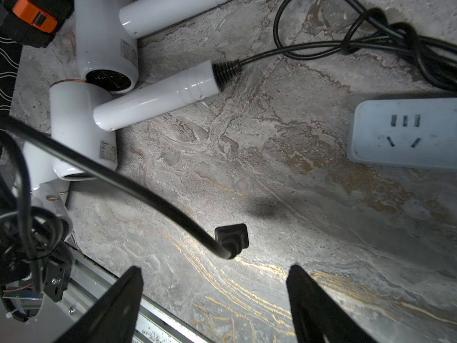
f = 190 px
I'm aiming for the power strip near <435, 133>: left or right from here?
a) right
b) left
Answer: a
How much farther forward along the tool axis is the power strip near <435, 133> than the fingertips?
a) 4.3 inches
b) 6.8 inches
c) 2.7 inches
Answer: c
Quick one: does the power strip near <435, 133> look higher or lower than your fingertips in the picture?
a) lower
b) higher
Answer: b
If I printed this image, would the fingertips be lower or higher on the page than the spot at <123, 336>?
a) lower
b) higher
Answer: b
